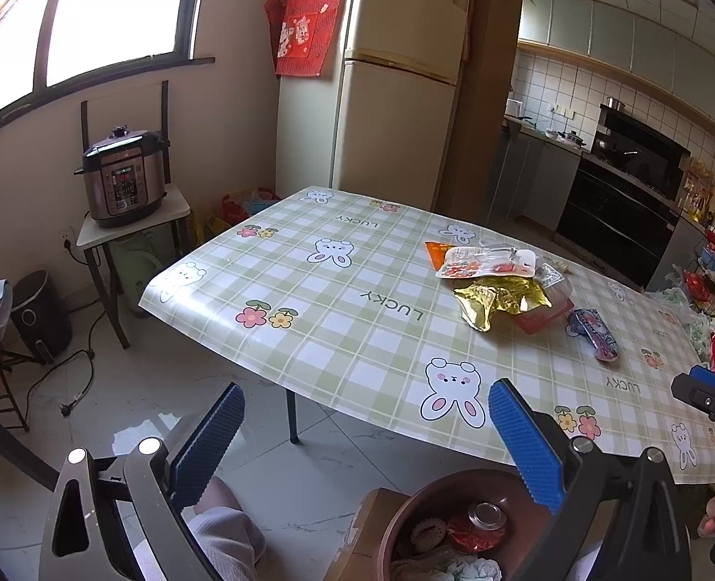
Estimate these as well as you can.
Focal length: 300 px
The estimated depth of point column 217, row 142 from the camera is 106.8 cm.
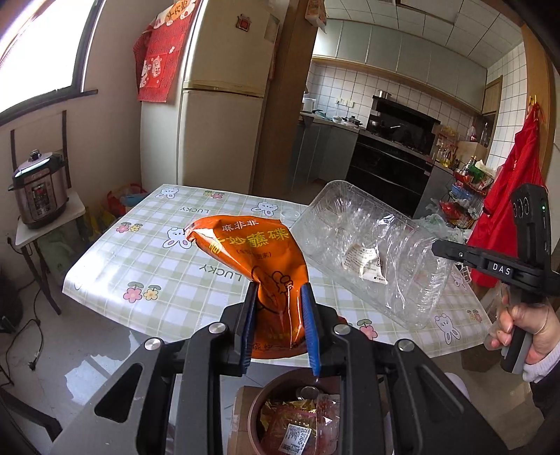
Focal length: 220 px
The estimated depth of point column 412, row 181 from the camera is 198.3 cm.
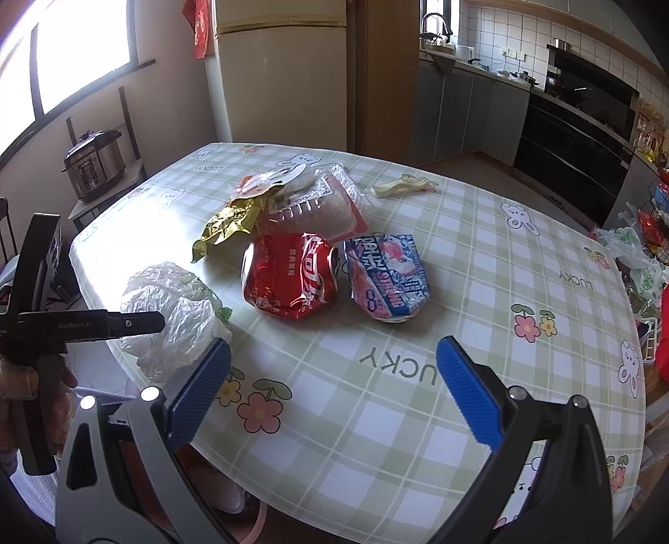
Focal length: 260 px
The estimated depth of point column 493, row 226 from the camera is 37.3 cm.
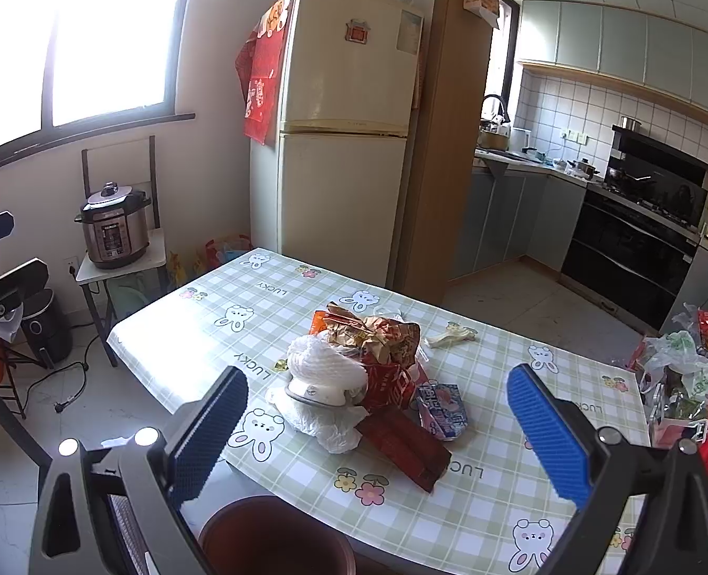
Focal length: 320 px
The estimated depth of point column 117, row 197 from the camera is 88.5 cm.
